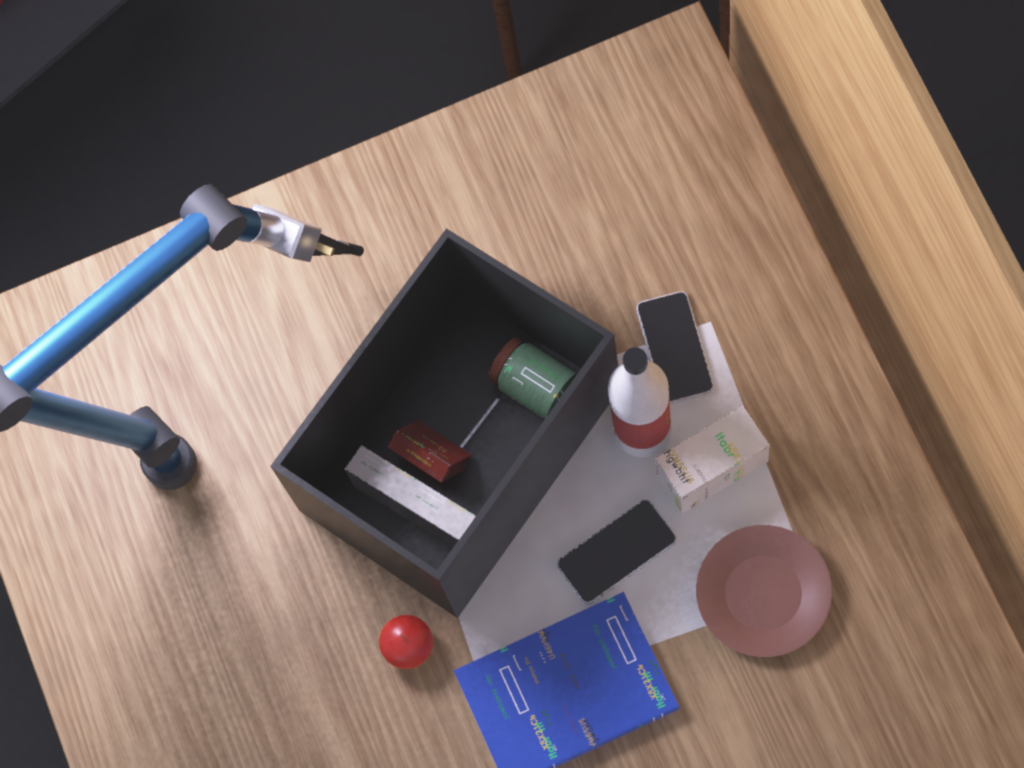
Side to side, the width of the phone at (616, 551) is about 0.07 meters.
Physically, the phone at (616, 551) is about 0.15 meters in length.
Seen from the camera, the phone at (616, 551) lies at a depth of 3.15 meters.
